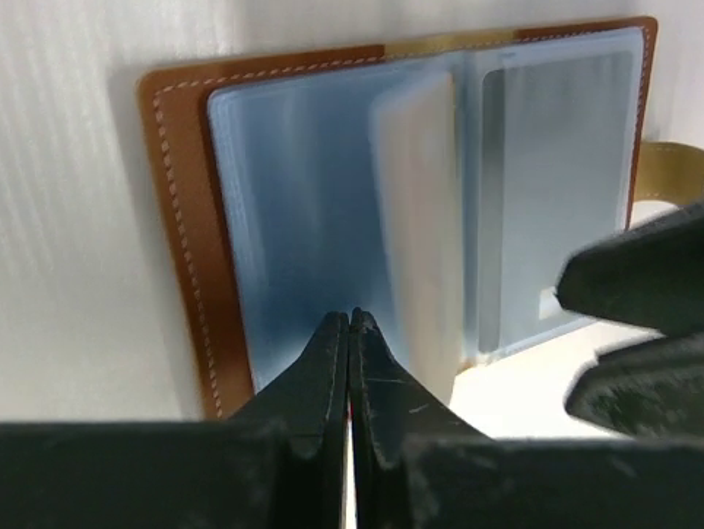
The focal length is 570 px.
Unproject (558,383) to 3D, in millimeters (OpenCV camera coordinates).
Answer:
(80, 46, 223)

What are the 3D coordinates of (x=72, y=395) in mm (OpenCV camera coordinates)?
(-63, 29, 128)

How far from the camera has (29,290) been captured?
116 millimetres

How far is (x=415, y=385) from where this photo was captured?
0.312 ft

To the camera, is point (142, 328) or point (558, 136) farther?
point (558, 136)

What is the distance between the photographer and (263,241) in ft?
0.43

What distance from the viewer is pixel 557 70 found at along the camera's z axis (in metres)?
0.15

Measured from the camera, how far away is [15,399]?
0.12 meters

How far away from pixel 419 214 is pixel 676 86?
0.393 feet

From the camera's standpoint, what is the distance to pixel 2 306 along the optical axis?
11.5 cm

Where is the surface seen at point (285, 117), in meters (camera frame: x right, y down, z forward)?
(-0.015, -0.032, 0.125)

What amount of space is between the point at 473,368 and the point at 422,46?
0.330 ft

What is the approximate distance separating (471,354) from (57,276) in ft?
0.39

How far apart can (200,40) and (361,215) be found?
0.178ft

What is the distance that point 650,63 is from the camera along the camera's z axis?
18.3 cm

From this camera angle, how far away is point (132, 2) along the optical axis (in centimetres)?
10.8

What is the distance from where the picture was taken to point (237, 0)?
118 mm

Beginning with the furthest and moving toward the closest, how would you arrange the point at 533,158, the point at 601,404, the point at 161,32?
the point at 533,158 → the point at 161,32 → the point at 601,404

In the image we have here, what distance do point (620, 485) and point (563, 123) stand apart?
148 millimetres

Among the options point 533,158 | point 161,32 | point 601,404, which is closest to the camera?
point 601,404

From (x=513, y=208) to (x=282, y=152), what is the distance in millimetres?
73

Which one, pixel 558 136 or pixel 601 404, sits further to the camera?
pixel 558 136

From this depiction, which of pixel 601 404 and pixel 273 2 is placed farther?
pixel 273 2
